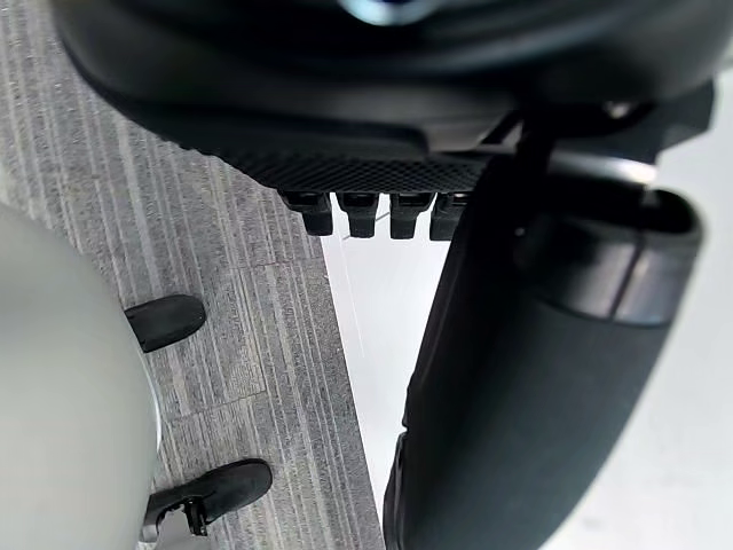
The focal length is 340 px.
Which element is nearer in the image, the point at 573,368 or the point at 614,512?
the point at 573,368

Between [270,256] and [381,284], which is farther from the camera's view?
[270,256]

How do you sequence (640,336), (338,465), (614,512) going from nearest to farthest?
(640,336), (614,512), (338,465)

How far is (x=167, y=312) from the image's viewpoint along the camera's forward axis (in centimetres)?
51.0

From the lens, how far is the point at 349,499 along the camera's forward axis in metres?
0.62

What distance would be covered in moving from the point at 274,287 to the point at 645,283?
0.59 meters

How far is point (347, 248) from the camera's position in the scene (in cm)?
53.9

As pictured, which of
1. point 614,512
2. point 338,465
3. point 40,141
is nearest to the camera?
point 614,512

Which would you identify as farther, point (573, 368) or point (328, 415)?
point (328, 415)

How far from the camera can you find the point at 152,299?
511mm

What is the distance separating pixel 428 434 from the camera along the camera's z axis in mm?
49

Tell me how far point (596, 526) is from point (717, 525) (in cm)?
8.7

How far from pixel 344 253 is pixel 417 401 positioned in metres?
0.51

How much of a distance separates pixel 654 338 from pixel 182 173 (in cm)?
63.5

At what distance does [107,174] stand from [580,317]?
0.65 m

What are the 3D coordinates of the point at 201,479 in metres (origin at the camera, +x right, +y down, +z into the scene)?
(-0.278, 0.288, 0.519)

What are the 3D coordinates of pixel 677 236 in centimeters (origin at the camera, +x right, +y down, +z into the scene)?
(3.1, -0.6, 3.6)

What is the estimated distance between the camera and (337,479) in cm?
61.3

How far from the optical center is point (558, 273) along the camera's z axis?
0.04 m

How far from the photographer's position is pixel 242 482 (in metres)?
0.53

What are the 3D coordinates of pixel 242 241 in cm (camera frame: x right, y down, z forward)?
(-23.5, -8.4, 56.9)

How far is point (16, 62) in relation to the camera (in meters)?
0.45

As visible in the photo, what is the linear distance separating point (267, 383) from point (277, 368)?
0.03 m
